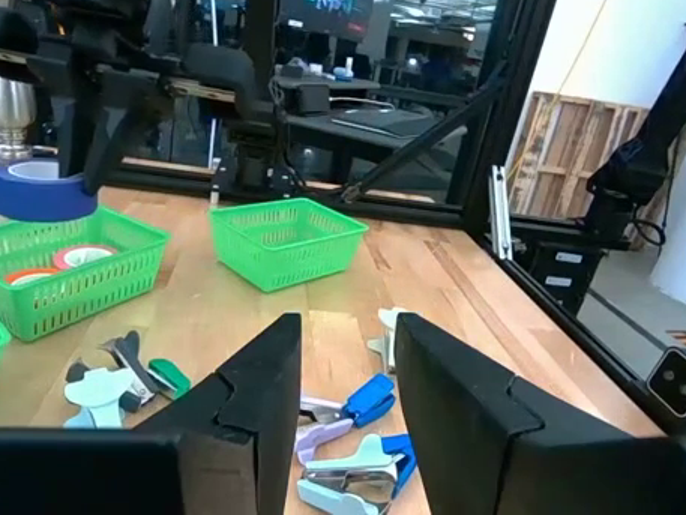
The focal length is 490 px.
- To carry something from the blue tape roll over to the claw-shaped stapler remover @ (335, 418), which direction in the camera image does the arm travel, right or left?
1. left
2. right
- 2
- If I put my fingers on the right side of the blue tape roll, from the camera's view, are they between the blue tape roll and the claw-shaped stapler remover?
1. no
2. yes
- 2
